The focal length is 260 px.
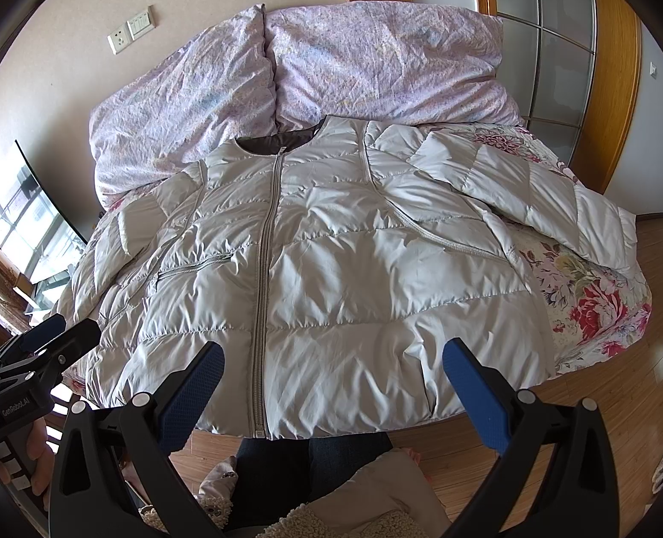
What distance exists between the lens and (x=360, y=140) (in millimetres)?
424

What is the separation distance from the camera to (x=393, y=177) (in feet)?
1.067

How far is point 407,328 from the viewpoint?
201 millimetres

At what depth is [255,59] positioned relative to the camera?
41.7 cm

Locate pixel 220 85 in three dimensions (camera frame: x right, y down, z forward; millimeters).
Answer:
(-246, -401, 437)

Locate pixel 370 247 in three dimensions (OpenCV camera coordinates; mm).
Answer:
(38, -21, 255)

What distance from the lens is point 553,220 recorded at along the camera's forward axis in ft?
0.777

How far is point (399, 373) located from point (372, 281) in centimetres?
8.9

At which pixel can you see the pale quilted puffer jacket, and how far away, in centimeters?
[334,280], 23.5 centimeters

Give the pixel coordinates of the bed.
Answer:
(591,313)

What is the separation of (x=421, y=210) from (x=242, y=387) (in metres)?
0.249

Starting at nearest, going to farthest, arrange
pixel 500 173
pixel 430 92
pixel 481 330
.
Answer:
pixel 481 330
pixel 500 173
pixel 430 92

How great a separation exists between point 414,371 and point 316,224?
0.183 metres

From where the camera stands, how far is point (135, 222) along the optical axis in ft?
1.215

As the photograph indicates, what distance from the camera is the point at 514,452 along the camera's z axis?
4.1 cm

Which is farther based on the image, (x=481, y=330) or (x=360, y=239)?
(x=360, y=239)

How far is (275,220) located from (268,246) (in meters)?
0.047

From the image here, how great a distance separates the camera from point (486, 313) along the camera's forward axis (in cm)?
18.5

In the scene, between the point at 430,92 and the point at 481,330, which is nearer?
the point at 481,330
